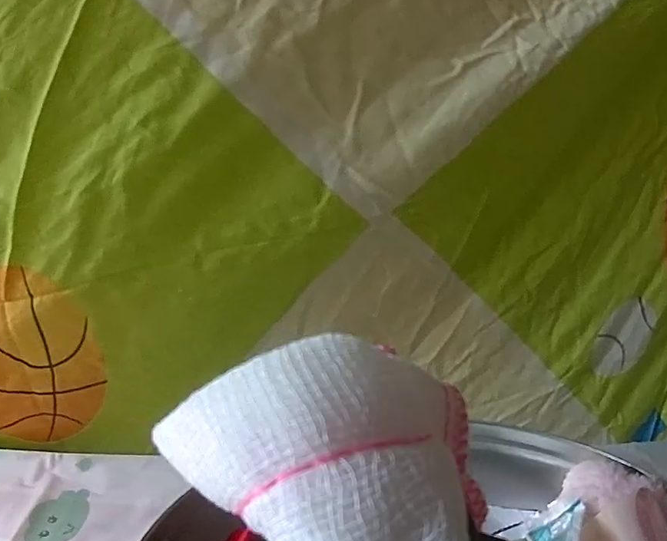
Of the surface at (323, 406) and the surface at (75, 519), the lower depth value goes to the surface at (323, 406).
Of the surface at (598, 69) and the surface at (606, 510), the lower depth value goes to the surface at (606, 510).
Of the surface at (600, 67) and the surface at (155, 455), the lower depth value goes to the surface at (600, 67).
Measured in 3D, the distance from the surface at (155, 455) to the surface at (323, 406) is 28.6 cm.
From the viewpoint of this photo, the surface at (96, 315) is 27.0 cm away.
